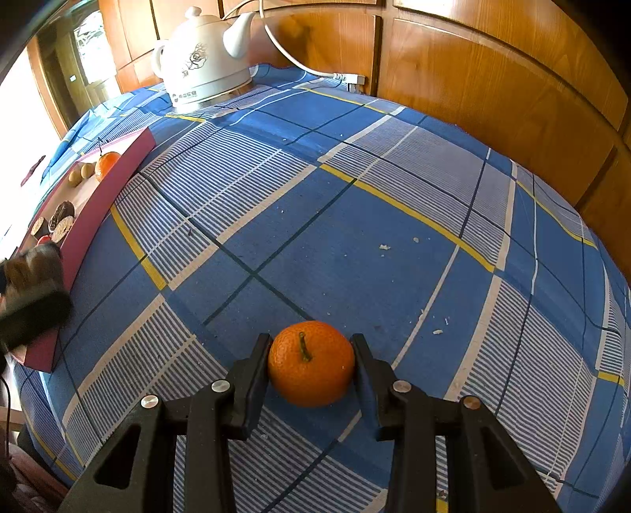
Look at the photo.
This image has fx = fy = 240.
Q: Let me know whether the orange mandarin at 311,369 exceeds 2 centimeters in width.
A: Yes.
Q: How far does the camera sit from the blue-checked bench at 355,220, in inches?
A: 6.4
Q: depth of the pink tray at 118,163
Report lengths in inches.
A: 7.0
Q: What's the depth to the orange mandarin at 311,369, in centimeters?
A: 8.9
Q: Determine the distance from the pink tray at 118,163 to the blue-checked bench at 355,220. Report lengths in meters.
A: 0.250
